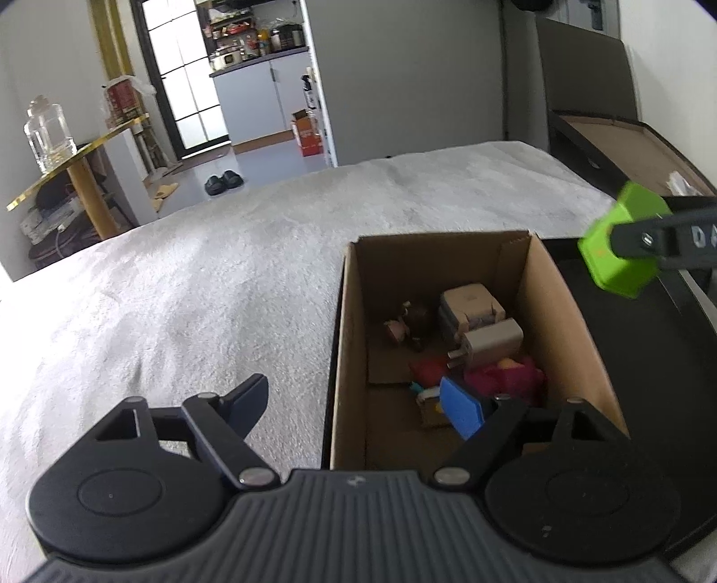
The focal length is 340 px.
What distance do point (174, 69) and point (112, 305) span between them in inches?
114.99

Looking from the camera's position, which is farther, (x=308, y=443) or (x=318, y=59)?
(x=318, y=59)

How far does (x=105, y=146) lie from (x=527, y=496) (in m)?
1.790

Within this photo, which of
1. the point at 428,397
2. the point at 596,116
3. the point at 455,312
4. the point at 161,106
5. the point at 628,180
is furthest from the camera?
the point at 161,106

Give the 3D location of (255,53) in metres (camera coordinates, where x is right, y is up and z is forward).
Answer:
(-0.761, 1.906, 1.994)

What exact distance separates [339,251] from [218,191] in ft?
5.544

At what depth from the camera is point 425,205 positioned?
483 mm

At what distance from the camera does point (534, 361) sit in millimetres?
235

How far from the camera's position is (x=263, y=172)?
6.391 feet

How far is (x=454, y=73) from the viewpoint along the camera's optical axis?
1233mm

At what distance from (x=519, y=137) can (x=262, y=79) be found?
1836mm

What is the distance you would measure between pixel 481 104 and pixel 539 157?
1.074 metres

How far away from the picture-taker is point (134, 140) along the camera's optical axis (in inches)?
84.24

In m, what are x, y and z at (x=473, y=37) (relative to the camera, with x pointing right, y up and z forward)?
(0.548, 1.192, 1.102)

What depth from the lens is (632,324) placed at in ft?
0.828

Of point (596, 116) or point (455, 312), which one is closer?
point (455, 312)

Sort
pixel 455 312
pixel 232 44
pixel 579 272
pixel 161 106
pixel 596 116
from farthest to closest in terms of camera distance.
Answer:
pixel 161 106
pixel 232 44
pixel 596 116
pixel 579 272
pixel 455 312

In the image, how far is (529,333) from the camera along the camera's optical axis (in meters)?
0.246

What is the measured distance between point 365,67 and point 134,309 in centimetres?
133.3

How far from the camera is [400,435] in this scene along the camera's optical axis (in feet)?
0.739

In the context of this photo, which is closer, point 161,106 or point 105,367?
point 105,367

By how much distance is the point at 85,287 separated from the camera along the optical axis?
0.499 meters

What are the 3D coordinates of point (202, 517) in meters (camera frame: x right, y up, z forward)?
(-0.027, -0.038, 0.045)
